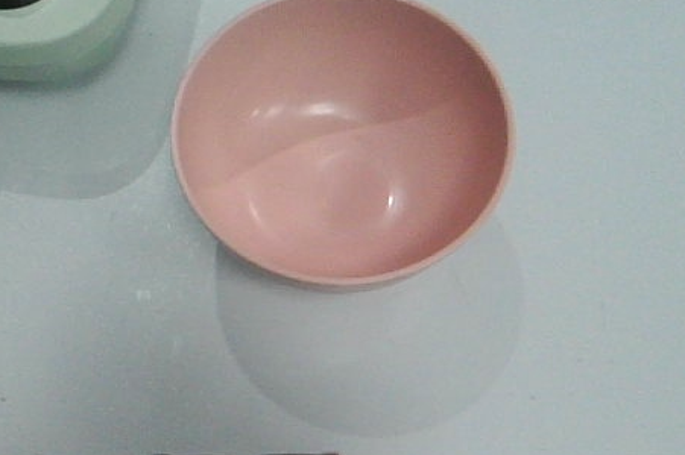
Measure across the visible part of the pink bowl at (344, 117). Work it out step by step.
True span ≈ 13.6 cm
Edges: (172, 136), (511, 136)
Span in the image = 511 - 172 = 339 px
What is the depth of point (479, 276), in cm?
33.7
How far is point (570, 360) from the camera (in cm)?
32.3
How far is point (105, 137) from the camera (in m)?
0.371
